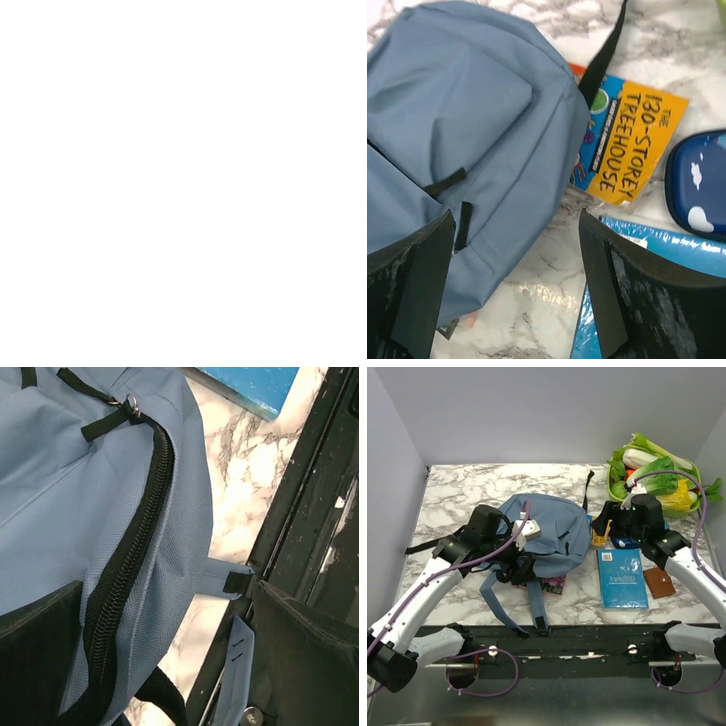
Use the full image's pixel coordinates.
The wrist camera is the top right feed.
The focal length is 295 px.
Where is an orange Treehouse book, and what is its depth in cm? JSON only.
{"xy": [630, 142], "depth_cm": 30.5}
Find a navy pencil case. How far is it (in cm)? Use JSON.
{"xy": [720, 179], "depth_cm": 25.6}
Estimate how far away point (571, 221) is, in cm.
34.1
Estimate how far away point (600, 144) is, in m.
0.32
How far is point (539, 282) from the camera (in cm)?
34.7
